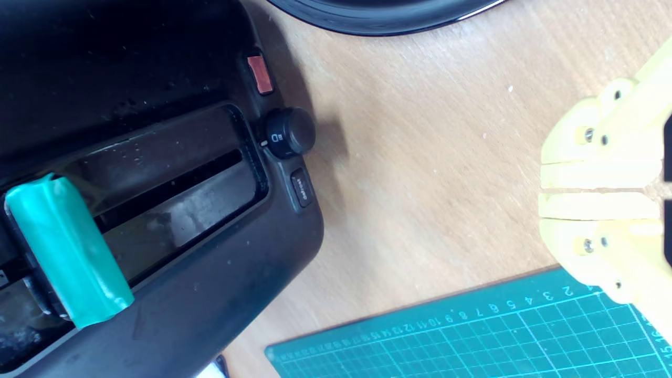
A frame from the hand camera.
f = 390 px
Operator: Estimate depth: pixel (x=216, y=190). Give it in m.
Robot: 0.229 m
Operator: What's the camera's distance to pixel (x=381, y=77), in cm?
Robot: 28.0 cm
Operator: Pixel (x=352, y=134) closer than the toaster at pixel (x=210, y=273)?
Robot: no
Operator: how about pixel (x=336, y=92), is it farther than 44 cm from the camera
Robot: no
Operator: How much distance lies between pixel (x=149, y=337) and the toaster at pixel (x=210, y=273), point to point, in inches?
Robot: 1.7 in
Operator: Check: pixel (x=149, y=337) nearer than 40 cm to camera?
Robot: yes
